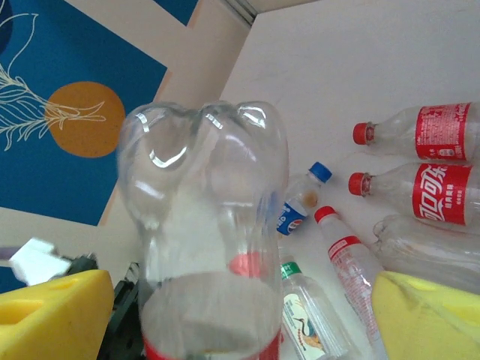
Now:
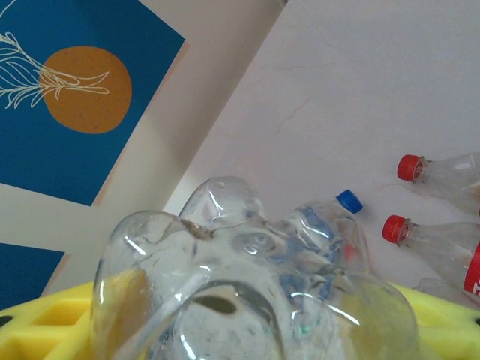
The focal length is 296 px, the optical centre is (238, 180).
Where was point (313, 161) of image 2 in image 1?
[289, 149]
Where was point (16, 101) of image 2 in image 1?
[26, 134]
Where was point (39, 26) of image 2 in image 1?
[43, 69]
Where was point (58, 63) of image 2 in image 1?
[60, 98]
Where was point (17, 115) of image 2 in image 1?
[28, 146]
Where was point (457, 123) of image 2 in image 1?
[396, 94]
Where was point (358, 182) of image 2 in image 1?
[327, 158]
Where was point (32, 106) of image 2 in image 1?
[40, 137]
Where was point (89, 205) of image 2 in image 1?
[95, 224]
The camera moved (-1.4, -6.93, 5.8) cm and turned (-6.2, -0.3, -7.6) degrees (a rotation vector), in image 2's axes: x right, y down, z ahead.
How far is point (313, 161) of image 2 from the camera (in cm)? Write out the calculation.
In image 1: (289, 149)
Lens distortion: small
Corrected for the turn = (289, 149) rotated by (6.2, 0.3, 7.6) degrees = (297, 123)
Shift in y = 123 - 161 = -38 px
Pixels from centre = 123 - 180 = -57 px
Depth = (focal length · move down - pixels from centre · move ahead) / shift = (296 · (-6.93) - (-57) · 5.8) / (-38) = (-2051.28 - (-330.6)) / (-38) = -1720.68 / (-38) = 45.3 cm
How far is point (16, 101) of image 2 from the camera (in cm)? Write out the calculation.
In image 1: (26, 134)
Lens distortion: small
Corrected for the turn = (26, 134) rotated by (6.2, 0.3, 7.6) degrees = (33, 72)
Shift in y = 72 - 101 = -29 px
Pixels from centre = 72 - 180 = -108 px
Depth = (focal length · move down - pixels from centre · move ahead) / shift = (296 · (-6.93) - (-108) · 5.8) / (-29) = (-2051.28 - (-626.4)) / (-29) = -1424.88 / (-29) = 49.1 cm
